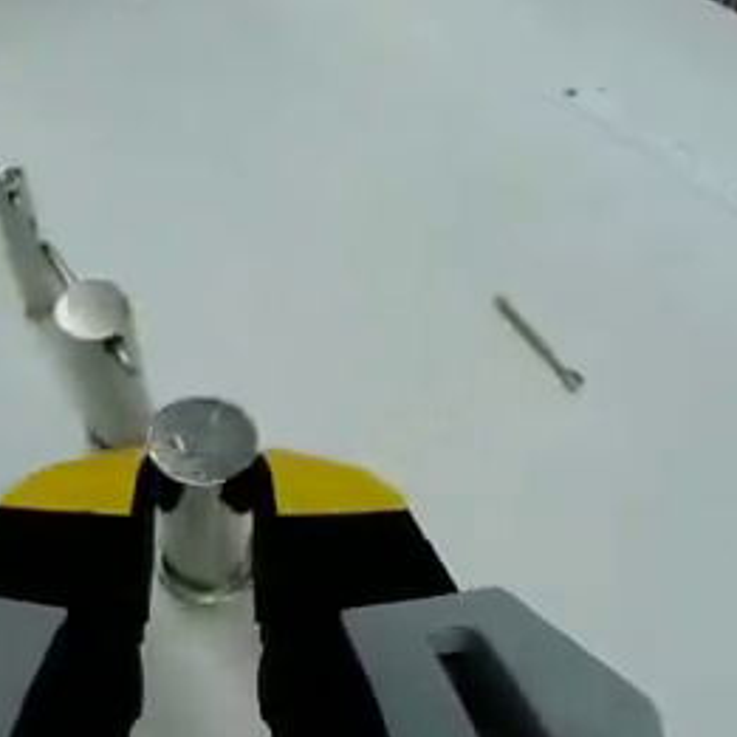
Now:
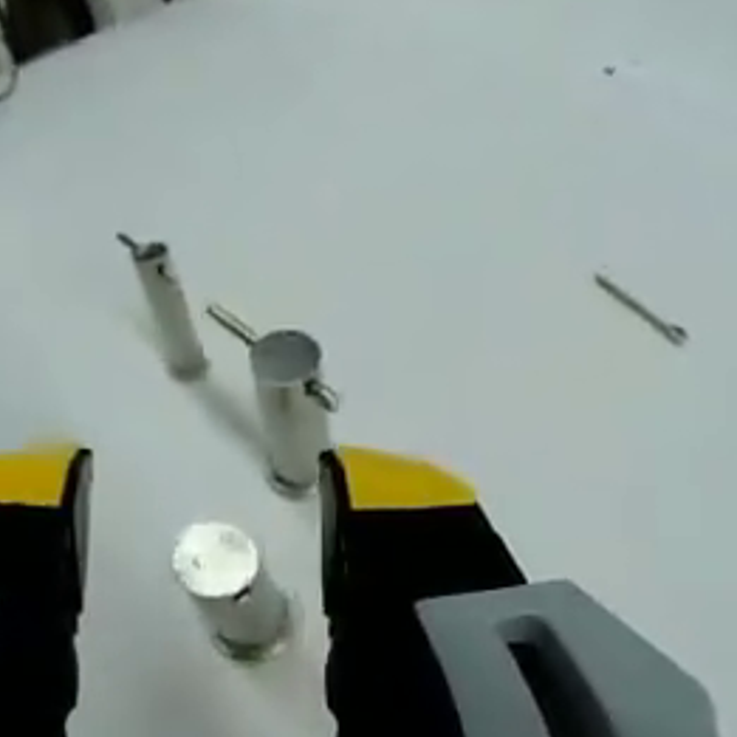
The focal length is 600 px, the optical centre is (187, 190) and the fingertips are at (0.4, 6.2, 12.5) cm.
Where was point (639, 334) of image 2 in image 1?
[533, 370]
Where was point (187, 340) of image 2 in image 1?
[38, 278]
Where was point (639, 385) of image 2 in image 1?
[521, 422]
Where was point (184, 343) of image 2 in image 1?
[35, 281]
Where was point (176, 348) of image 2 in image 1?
[28, 286]
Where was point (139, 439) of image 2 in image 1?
out of view
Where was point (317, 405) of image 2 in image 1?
[117, 364]
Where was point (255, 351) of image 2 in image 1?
[71, 296]
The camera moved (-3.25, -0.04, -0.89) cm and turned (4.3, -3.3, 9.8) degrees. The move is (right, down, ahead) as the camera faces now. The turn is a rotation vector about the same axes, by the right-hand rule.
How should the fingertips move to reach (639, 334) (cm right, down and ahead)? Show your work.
Match in image 1: (533, 370)
Lens distortion: too large to triangulate
Depth by eye: about 18.8 cm
Right of the camera: about 18.4 cm
Down from the camera: about 5.8 cm
From the fingertips = (right, down, depth) - fingertips = (18.4, 5.8, 18.8) - (0.4, 6.2, 12.5) = (18.0, -0.4, 6.3) cm
If I closed now, would that point be between the fingertips? no
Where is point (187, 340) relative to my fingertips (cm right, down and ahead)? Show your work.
Match in image 1: (38, 278)
Lens distortion: small
Corrected for the turn = (38, 278) rotated by (-4.3, 3.3, -9.8) degrees = (93, 344)
Shift in x = 93 - 187 = -94 px
Pixels from centre = 93 - 187 = -94 px
Depth = (focal length * move right - pixels from centre * move ahead) / shift = (600 * (-3.25) - (-94) * (-0.89)) / (-94) = (-1950 - 83.66) / (-94) = -2033.66 / (-94) = 21.6 cm
Right of the camera = (x - centre x) * depth / focal length = (187 - 187) * 21.6 / 600 = 0.0 cm
Down from the camera = (y - centre y) * depth / focal length = (340 - 190) * 21.6 / 600 = 5.4 cm
From the fingertips = (right, down, depth) - fingertips = (0.0, 5.4, 21.6) - (0.4, 6.2, 12.5) = (-0.4, -0.8, 9.1) cm
If I closed now, would that point be between the fingertips? no
